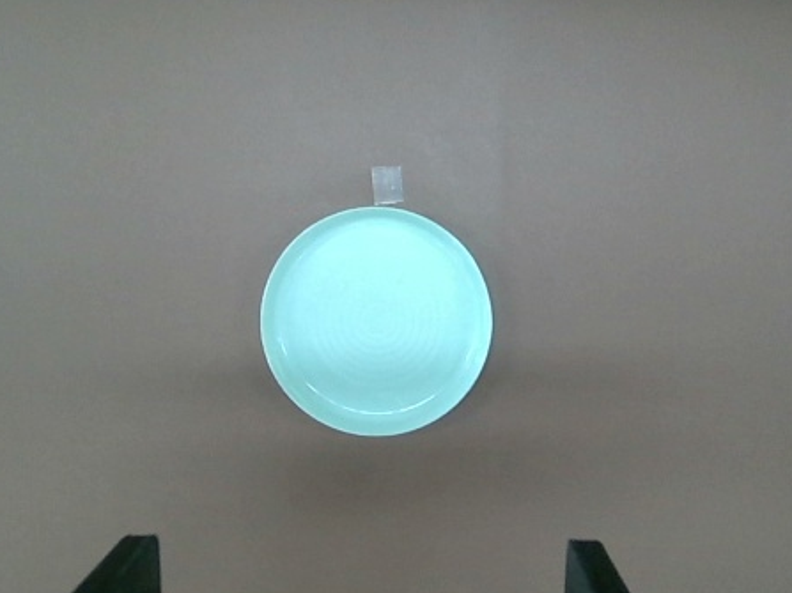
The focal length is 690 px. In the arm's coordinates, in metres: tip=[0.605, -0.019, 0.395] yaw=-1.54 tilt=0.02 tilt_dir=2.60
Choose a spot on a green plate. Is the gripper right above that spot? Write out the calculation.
Green plate: pixel (376, 312)
Going straight down, the gripper lands at: (401, 318)
Offset right in the image ≈ -0.021 m
Offset up in the image ≈ 0.005 m
Image right, in the arm's axes = (cos(yaw), sin(yaw)) = (cos(-1.54), sin(-1.54)) = (0.031, -1.000)
Image up, in the arm's axes = (-sin(yaw), cos(yaw)) = (1.000, 0.031)
Move = offset right * image right + offset up * image up = -0.021 * (0.031, -1.000) + 0.005 * (1.000, 0.031) = (0.004, 0.021) m
Goal = tip + move = (0.605, -0.019) + (0.004, 0.021) = (0.609, 0.002) m
Distance to move = sqrt(0.004^2 + 0.021^2) = 0.021 m
Lined up (within 0.02 m)? 0.021 >= 0.02, so no
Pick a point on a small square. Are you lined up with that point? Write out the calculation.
Small square: pixel (385, 176)
Going straight down, the gripper lands at: (401, 318)
Offset right in the image ≈ -0.011 m
Offset up in the image ≈ 0.115 m
Image right, in the arm's axes = (cos(yaw), sin(yaw)) = (cos(-1.54), sin(-1.54)) = (0.031, -1.000)
Image up, in the arm's axes = (-sin(yaw), cos(yaw)) = (1.000, 0.031)
Move = offset right * image right + offset up * image up = -0.011 * (0.031, -1.000) + 0.115 * (1.000, 0.031) = (0.115, 0.015) m
Goal = tip + move = (0.605, -0.019) + (0.115, 0.015) = (0.720, -0.004) m
Distance to move = sqrt(0.115^2 + 0.015^2) = 0.116 m
Lined up (within 0.02 m)? 0.116 >= 0.02, so no
